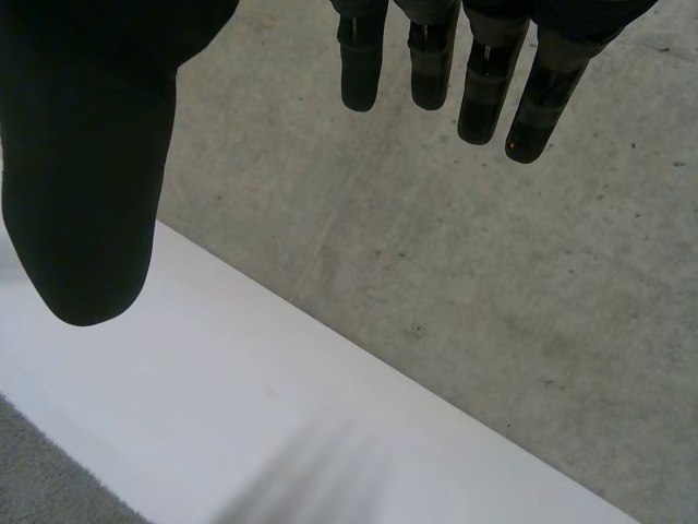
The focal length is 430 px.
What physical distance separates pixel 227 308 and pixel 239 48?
45.7cm

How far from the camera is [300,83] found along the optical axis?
0.714 metres

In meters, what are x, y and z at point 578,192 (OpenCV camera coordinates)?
(0.322, -0.091, 0.590)

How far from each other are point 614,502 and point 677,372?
0.680 ft

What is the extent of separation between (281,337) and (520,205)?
391 millimetres

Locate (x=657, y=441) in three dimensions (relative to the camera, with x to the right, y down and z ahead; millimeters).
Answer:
(425, 250, 580)

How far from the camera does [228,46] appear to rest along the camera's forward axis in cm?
75.4

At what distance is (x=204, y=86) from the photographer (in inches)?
30.58

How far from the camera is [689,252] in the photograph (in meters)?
0.552

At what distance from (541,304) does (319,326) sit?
34.0 cm

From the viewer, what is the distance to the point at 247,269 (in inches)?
30.43

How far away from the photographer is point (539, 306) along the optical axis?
617 mm

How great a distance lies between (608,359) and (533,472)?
0.187 m

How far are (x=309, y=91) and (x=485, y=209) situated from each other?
1.131 feet

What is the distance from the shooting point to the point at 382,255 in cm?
69.0

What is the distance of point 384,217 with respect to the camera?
2.245 feet

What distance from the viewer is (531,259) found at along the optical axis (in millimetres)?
616

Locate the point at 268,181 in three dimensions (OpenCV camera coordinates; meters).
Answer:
(-0.132, -0.133, 0.747)
